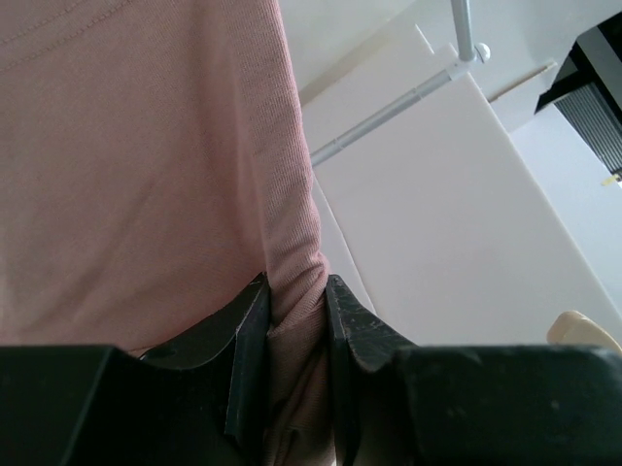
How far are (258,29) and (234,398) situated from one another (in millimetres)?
108

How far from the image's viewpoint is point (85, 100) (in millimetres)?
144

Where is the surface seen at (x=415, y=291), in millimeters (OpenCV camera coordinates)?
(201, 106, 753)

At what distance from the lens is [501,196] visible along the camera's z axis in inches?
27.20

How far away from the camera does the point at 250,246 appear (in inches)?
5.48

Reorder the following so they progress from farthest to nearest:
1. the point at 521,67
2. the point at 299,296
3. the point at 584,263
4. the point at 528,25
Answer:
the point at 521,67, the point at 528,25, the point at 584,263, the point at 299,296

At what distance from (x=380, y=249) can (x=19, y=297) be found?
67.8 cm

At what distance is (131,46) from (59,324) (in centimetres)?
11.6

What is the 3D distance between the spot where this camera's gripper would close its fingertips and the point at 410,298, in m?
0.647

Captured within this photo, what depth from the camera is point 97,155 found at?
14.8cm

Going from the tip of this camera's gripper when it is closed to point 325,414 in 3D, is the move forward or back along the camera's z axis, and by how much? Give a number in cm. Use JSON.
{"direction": "back", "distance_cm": 3.3}

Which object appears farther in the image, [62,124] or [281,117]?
[62,124]

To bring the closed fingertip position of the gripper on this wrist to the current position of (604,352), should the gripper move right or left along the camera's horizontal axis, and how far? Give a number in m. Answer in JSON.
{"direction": "right", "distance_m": 0.032}

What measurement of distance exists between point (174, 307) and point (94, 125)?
0.253 feet

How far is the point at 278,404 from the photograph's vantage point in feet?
0.382

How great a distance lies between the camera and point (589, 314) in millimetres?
629

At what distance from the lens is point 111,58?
0.141 m

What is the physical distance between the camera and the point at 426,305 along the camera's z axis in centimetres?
74.3

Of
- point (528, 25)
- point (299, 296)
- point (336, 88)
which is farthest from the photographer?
point (528, 25)

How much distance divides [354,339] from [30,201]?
0.150 meters

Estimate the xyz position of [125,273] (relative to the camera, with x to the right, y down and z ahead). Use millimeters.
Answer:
(-74, 14, 150)

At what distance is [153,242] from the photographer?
0.484ft

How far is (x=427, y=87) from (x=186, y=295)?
1.844 feet

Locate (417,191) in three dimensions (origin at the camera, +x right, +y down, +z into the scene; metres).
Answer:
(0.206, -0.093, 0.756)

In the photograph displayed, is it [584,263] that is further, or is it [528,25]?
[528,25]

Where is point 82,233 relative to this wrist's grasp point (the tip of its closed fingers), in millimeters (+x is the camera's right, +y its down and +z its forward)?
(-88, -18, 4)

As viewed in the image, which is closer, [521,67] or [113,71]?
[113,71]
